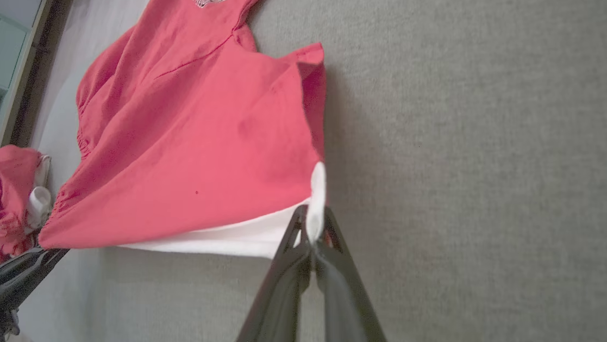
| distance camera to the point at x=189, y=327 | 18.4 cm |
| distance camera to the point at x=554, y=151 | 11.1 cm |
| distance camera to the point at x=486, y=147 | 12.2 cm |
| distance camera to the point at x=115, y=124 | 27.2 cm |
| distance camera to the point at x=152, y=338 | 20.1 cm |
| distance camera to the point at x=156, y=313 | 20.1 cm |
